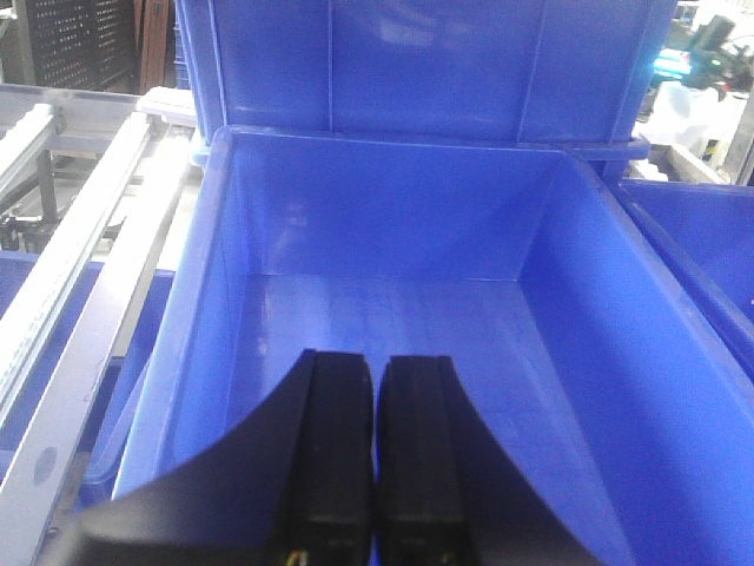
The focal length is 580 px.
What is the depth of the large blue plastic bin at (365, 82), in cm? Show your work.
Actual size ≈ 43.4 cm
Edge pixels: (191, 82), (648, 82)
Size in the image = 648 - 191 = 457 px
Distance = focal length × actual size / size in the image = 580 × 43.4 / 457 = 55.1 cm
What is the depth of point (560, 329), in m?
0.559
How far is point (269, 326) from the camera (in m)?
0.572
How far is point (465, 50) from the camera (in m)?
0.533
